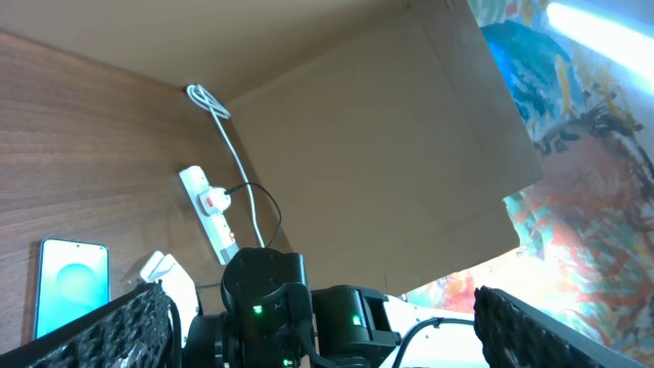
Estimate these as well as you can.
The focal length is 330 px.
- Figure out the distance from the fingertips to the phone.
- 382 millimeters.
